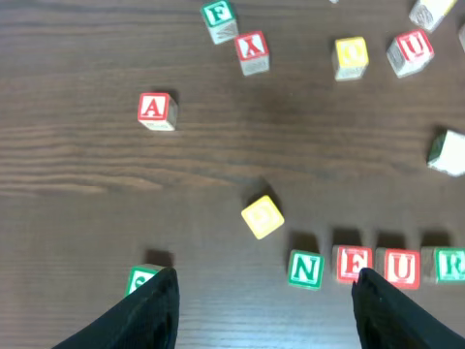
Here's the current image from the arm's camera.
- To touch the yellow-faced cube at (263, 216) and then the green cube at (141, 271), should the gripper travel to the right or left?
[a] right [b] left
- b
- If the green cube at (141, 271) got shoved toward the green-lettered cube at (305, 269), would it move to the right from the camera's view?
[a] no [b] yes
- b
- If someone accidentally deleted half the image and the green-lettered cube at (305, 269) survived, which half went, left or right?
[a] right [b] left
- b
